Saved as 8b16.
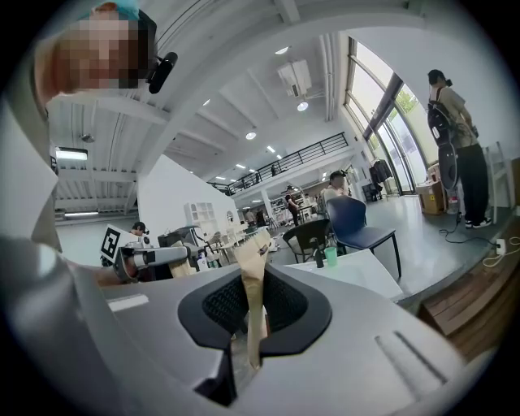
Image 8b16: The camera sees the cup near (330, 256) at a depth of 0.59 m.
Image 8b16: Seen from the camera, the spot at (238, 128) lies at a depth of 5.70 m.
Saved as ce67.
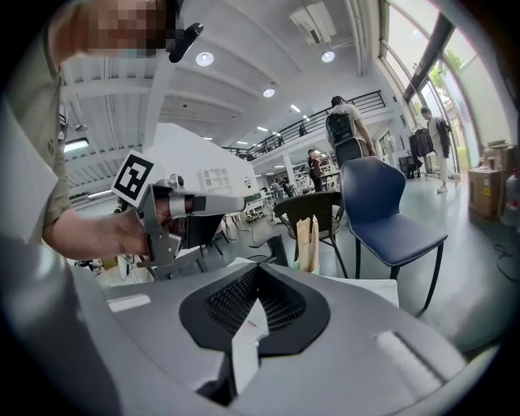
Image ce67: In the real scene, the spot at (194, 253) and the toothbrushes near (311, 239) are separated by 0.99 m, point to point.
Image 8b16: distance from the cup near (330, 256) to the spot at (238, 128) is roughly 6.75 m
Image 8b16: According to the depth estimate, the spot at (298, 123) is 5.48 m from the camera.
